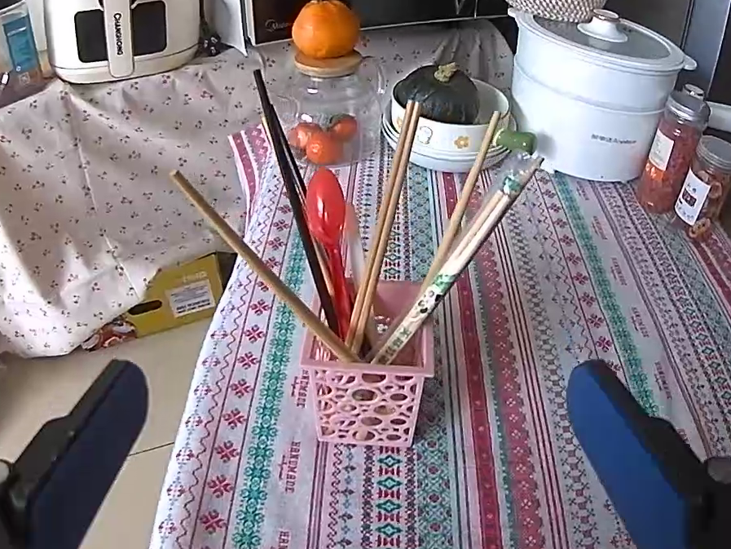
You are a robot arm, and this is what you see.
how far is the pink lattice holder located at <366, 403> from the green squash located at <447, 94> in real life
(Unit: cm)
39.3
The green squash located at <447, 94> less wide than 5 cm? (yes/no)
no
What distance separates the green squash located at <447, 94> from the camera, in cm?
57.4
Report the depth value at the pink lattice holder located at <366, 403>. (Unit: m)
0.303
